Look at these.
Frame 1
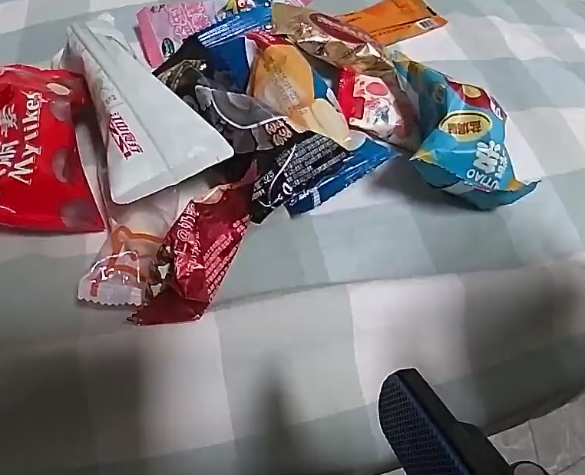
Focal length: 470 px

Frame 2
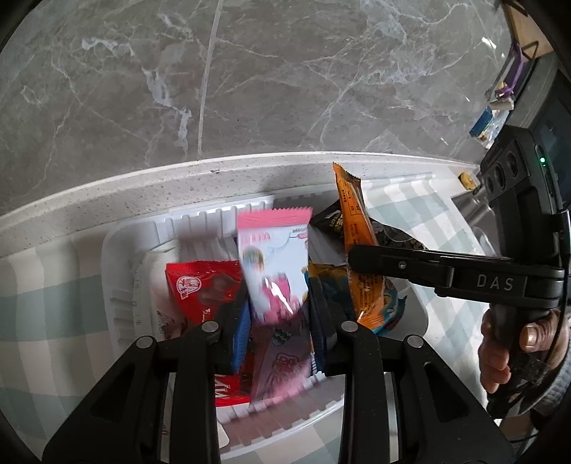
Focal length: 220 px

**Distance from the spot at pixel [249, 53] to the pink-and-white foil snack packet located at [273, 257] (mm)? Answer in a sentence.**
The distance is about 156 mm.

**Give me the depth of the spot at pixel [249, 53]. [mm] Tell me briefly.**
132 mm.

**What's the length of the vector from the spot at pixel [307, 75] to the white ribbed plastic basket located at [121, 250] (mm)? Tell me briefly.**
243 mm or so.

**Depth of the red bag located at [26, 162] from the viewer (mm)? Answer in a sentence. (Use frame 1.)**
The depth is 214 mm.

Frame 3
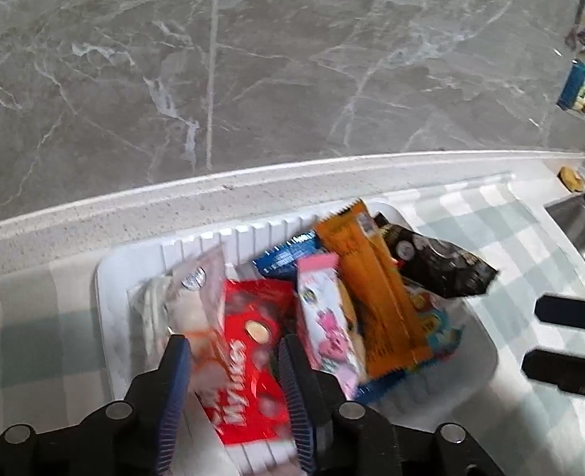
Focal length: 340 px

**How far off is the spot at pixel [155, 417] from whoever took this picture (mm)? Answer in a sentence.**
It's about 70 mm away.

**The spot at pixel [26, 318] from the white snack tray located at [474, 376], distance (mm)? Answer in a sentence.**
It's about 406 mm.

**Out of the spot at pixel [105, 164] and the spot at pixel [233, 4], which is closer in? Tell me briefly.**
Closer: the spot at pixel [233, 4]

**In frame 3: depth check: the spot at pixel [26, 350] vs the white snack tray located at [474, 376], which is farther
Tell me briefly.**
the white snack tray located at [474, 376]

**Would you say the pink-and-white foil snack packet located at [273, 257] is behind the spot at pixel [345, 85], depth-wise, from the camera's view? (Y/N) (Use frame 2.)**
N.

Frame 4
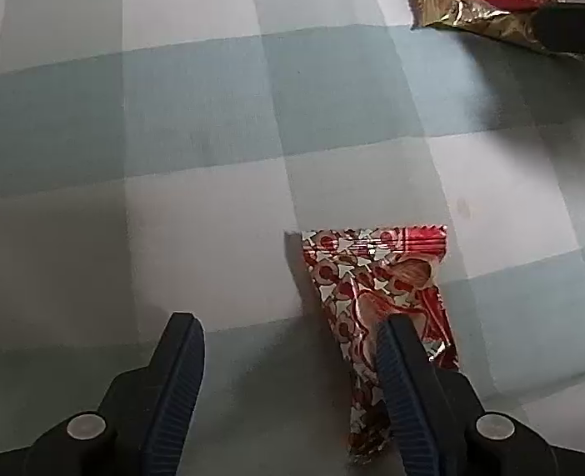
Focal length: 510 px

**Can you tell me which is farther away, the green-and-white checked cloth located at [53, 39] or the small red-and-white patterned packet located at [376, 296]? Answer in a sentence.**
The farther one is the green-and-white checked cloth.

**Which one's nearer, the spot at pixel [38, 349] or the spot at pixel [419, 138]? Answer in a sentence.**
The spot at pixel [38, 349] is closest.

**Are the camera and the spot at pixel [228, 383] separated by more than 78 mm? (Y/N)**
Y.

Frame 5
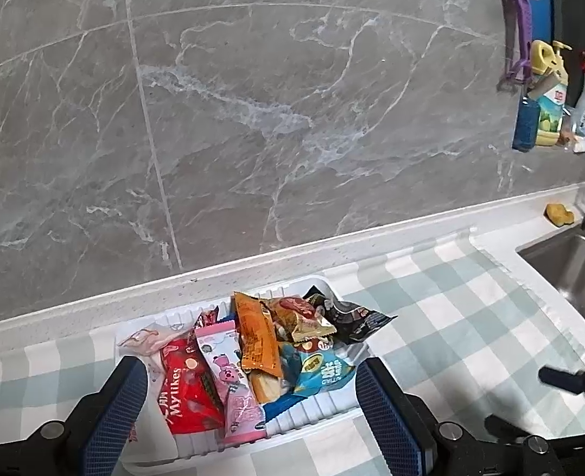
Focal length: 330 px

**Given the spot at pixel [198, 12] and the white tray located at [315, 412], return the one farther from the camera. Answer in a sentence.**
The white tray located at [315, 412] is farther.

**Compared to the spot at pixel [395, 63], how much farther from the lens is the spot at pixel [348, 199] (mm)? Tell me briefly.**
About 95 mm further away.

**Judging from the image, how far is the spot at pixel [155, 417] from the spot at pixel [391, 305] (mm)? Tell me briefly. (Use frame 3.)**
Looks like 207 mm.

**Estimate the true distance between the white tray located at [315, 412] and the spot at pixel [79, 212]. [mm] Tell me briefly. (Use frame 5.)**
Looks like 371 mm.

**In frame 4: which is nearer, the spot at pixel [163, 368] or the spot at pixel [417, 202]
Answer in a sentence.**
The spot at pixel [163, 368] is nearer.

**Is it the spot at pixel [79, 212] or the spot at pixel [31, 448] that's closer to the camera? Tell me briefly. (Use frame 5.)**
The spot at pixel [31, 448], it seems.

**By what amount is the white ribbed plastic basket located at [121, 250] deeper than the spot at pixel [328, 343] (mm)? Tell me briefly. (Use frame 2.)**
Around 104 mm deeper.

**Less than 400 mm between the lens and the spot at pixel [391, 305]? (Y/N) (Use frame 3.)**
Y.

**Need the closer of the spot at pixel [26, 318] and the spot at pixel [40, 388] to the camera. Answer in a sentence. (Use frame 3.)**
That's the spot at pixel [40, 388].

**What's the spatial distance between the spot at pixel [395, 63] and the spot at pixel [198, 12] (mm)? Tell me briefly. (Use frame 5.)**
roughly 269 mm

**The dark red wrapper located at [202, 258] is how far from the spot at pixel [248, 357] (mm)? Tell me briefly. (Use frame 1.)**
Approximately 48 mm.

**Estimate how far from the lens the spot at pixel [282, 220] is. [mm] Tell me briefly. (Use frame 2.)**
112 mm or so.

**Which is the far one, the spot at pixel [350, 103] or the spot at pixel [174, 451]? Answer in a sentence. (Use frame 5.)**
The spot at pixel [350, 103], it's more distant.

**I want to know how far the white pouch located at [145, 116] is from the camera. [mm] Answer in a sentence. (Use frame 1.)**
The depth is 218 mm.

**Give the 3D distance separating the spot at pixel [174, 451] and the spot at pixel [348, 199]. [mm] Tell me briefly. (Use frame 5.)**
Roughly 413 mm.

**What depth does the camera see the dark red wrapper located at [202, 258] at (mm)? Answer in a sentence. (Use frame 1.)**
The dark red wrapper located at [202, 258] sits about 208 mm away.

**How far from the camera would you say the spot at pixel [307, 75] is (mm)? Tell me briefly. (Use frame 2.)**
Around 169 mm.

